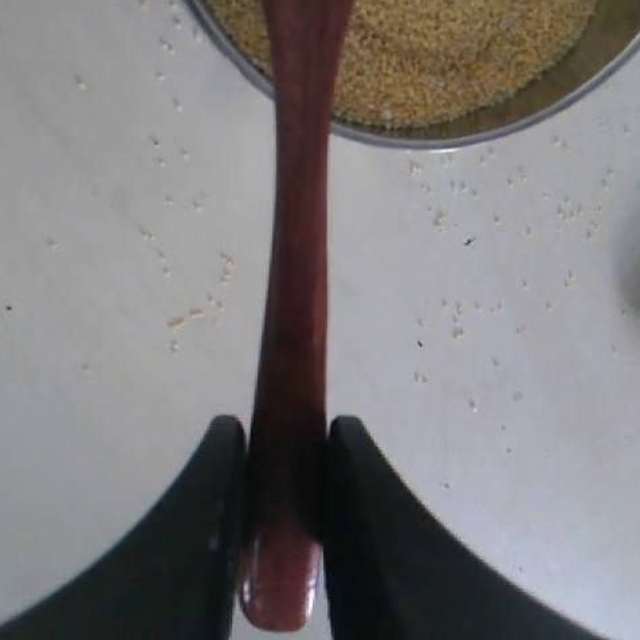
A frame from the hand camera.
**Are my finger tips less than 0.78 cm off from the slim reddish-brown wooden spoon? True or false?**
False

